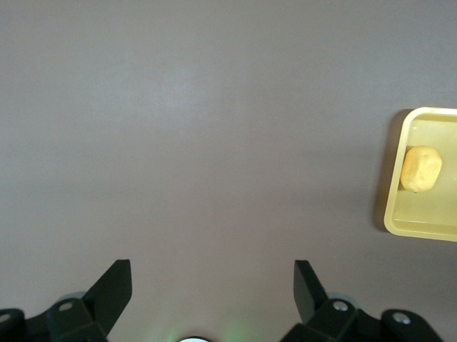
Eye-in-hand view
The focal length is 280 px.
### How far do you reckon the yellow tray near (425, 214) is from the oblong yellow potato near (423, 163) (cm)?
12.9 cm

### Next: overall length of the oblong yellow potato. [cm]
9.0 cm

